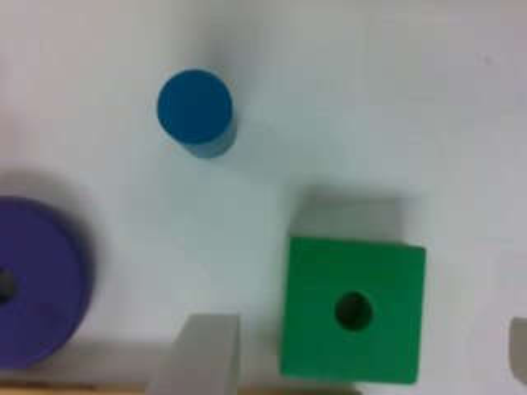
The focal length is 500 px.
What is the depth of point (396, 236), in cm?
25.4
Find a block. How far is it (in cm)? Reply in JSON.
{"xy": [354, 302], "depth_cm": 24.3}
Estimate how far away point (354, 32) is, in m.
0.256
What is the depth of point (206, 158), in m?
0.251
